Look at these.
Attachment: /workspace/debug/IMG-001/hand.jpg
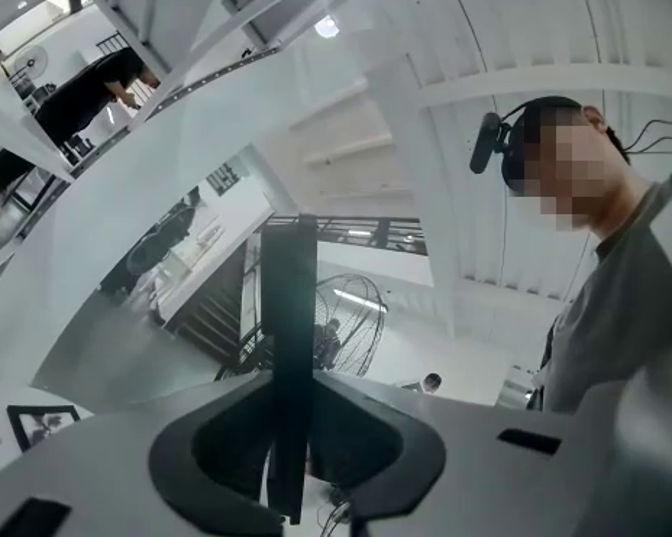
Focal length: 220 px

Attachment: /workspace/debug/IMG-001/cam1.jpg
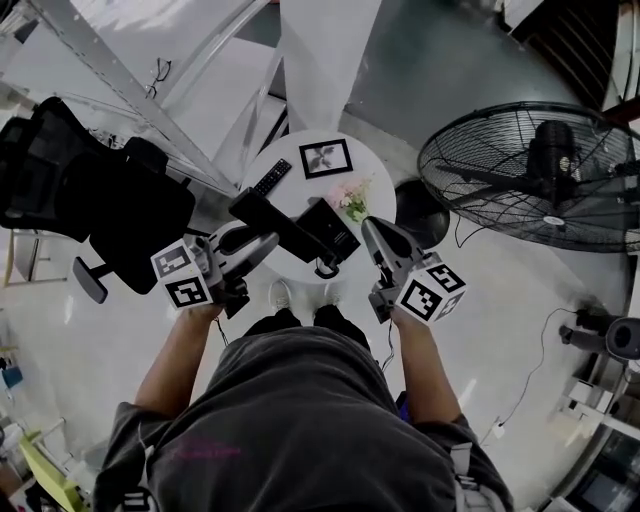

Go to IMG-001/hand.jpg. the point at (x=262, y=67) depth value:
51 cm.
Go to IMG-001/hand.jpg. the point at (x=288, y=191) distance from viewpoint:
509 cm.
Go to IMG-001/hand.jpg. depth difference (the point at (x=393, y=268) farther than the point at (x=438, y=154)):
143 cm.
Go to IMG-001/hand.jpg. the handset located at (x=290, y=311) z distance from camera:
9 cm.
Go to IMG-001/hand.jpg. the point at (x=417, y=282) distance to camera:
269 cm.
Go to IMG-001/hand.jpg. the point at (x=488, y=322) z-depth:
263 cm.
